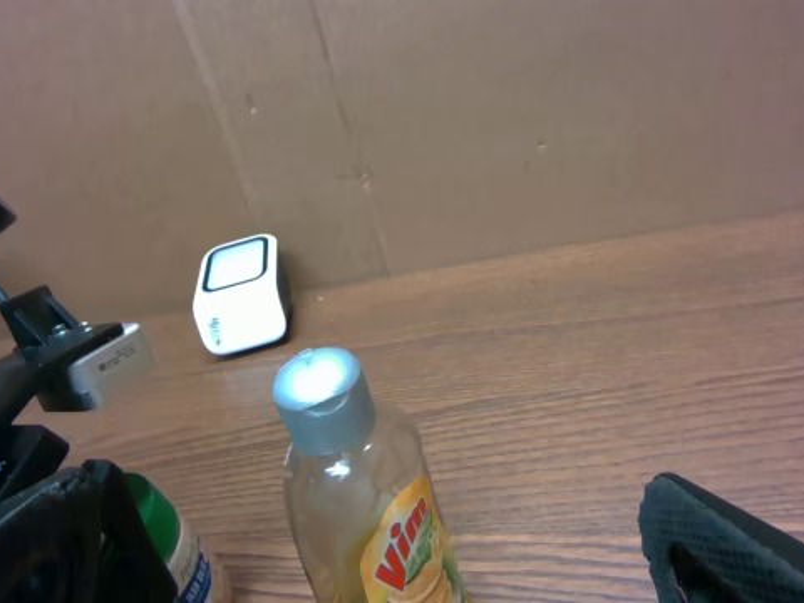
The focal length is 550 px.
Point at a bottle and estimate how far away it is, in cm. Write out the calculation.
Position in the image: (362, 508)
Endpoints: (287, 505), (425, 464)
Apparent size = sqrt((425 - 287)^2 + (505 - 464)^2) = 144 px
True size ≈ 5.2 cm
Depth = focal length * true size / apparent size = 550 * 5.2 / 144 = 19.9 cm
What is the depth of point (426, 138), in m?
0.570
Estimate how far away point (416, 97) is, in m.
0.552
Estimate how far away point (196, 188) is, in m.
0.653
